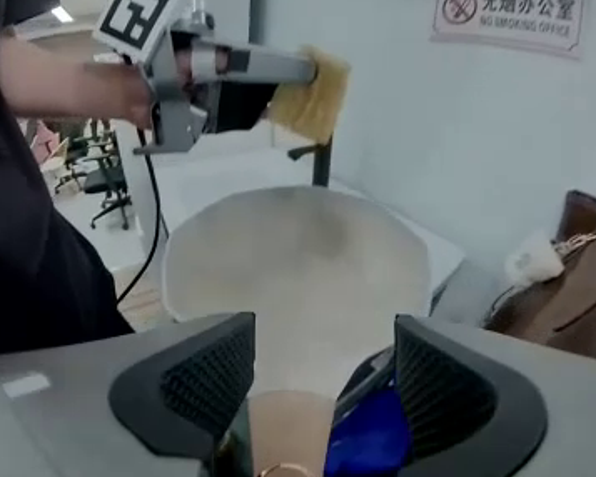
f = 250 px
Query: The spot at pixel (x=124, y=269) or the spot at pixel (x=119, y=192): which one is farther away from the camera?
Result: spot at pixel (x=119, y=192)
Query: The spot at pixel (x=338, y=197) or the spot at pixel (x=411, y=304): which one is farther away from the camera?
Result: spot at pixel (x=338, y=197)
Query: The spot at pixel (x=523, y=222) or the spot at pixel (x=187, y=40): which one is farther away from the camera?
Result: spot at pixel (x=523, y=222)
